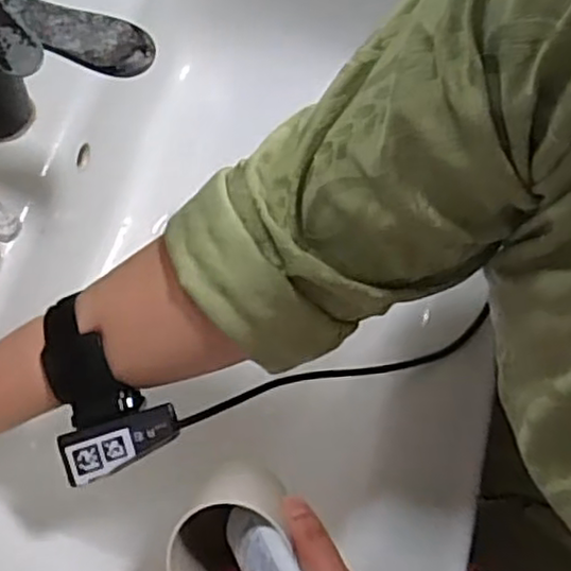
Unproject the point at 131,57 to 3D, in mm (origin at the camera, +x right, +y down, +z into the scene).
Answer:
(-96, -142, 422)

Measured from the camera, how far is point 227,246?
0.36 m

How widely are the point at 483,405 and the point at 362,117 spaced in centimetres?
26.2

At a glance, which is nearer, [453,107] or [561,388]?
[453,107]

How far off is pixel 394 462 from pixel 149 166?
39.1 cm

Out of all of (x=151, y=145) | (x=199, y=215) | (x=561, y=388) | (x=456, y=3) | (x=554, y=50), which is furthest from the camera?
(x=151, y=145)

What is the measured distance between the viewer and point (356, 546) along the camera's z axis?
0.48 metres

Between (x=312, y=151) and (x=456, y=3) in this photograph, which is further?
(x=312, y=151)

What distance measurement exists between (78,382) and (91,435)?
31mm

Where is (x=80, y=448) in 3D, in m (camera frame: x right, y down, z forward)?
(-0.118, 0.092, 0.402)

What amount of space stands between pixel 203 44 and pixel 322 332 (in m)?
0.41

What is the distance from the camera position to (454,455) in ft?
1.64

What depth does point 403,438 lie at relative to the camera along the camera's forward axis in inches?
19.89

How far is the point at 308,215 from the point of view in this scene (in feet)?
1.17

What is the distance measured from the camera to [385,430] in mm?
508

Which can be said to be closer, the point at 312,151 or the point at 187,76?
the point at 312,151

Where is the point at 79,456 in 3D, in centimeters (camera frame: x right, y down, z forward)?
(-11.9, 9.7, 40.3)

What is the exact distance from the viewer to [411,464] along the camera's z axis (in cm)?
49.9

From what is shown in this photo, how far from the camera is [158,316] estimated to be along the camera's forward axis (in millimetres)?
382

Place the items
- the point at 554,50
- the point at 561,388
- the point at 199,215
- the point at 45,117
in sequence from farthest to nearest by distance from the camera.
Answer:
the point at 45,117 > the point at 199,215 > the point at 561,388 > the point at 554,50

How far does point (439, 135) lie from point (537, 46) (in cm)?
5.2

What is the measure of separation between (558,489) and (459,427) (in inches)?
5.18

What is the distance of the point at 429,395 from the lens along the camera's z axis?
514 mm
